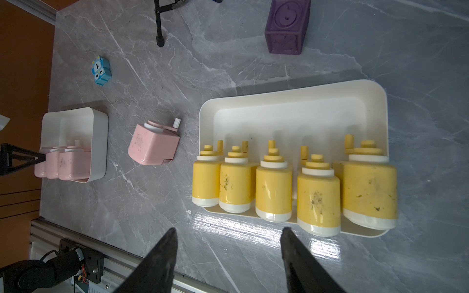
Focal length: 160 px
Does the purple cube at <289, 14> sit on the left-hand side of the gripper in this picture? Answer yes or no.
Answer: No
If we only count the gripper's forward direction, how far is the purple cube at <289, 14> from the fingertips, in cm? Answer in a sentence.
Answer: Along where the gripper points, the separation between its tips and the purple cube at <289, 14> is 23.1 centimeters.
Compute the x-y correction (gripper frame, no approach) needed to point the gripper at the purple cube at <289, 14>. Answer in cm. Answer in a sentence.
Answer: It's 8.5 centimeters to the right and 13.7 centimeters up in the gripper's frame.
